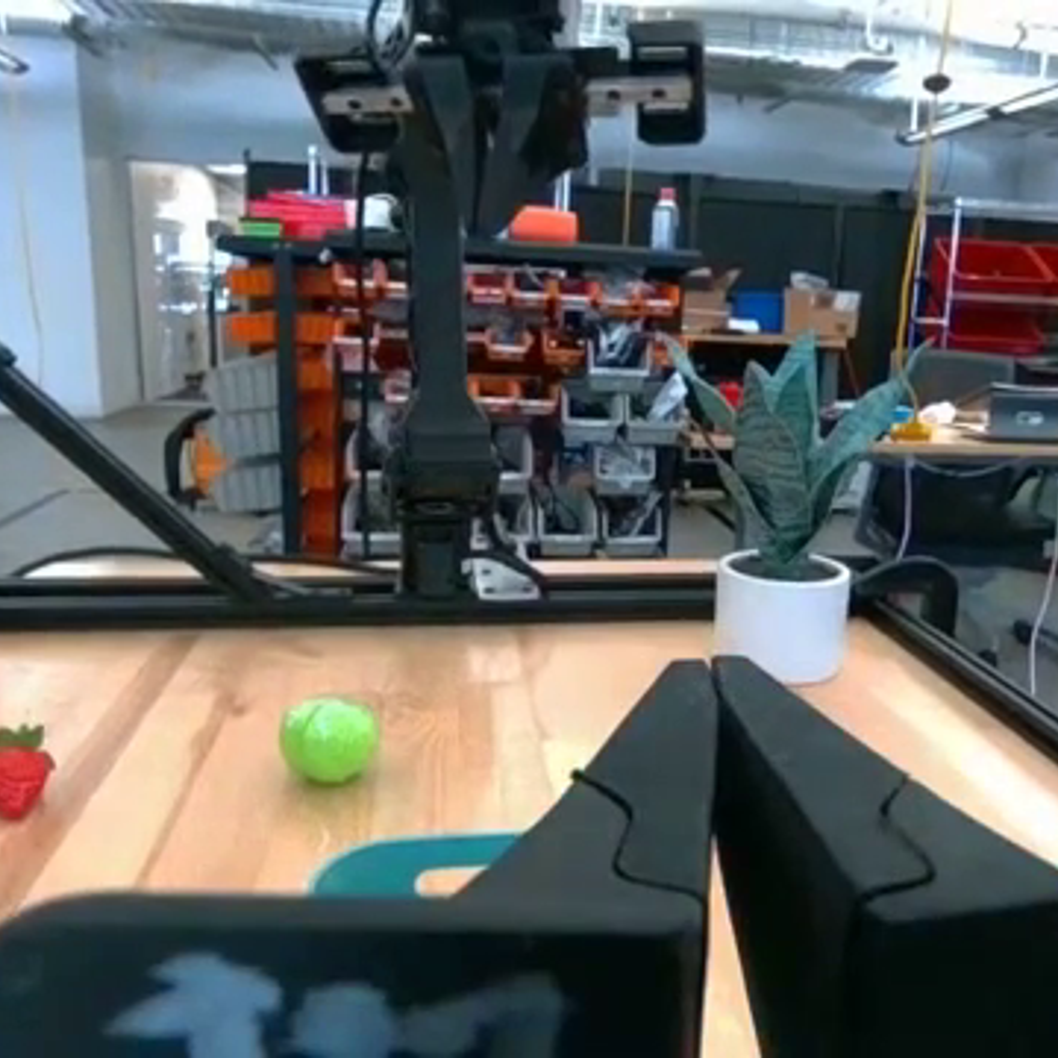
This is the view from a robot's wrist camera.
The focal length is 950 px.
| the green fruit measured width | 0.05 m |
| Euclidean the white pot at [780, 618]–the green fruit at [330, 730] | 0.31 m |
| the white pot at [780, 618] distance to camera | 0.66 m |
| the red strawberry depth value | 0.46 m |
